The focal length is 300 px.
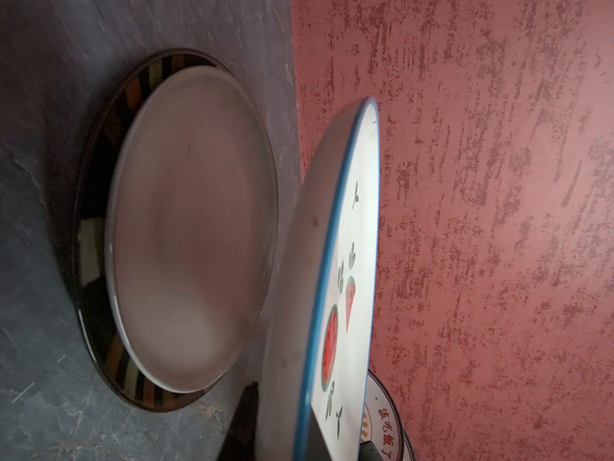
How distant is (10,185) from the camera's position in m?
0.109

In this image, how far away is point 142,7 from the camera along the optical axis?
0.168 metres

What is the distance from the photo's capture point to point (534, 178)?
1.538 ft

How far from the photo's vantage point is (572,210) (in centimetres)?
47.7

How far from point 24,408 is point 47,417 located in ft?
0.043

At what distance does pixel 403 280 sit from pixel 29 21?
0.596 metres

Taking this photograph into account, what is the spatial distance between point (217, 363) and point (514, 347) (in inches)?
23.38

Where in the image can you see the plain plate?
(191, 226)

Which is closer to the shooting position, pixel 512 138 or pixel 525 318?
pixel 512 138

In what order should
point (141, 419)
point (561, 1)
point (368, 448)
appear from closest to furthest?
point (141, 419) → point (368, 448) → point (561, 1)

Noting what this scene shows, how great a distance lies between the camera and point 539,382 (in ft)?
2.059

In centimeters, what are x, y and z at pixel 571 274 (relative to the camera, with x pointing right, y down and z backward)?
(40.2, 6.3, -51.7)

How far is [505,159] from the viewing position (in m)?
0.467

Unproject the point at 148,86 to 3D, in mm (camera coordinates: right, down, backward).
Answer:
(-82, -69, -147)

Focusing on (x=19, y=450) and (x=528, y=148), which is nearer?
(x=19, y=450)

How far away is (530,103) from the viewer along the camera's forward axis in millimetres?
431

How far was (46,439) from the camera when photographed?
130mm

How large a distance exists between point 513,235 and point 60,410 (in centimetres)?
58.3
